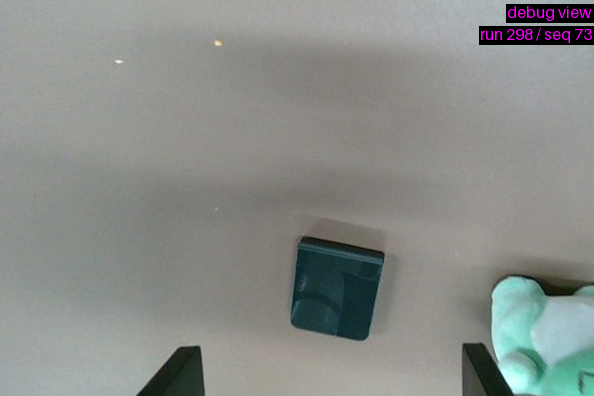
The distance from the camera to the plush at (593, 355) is 0.236 m.
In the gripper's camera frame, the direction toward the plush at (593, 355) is down.
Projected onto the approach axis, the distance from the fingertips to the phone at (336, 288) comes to 0.204 m.
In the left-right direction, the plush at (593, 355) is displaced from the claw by 0.137 m right.
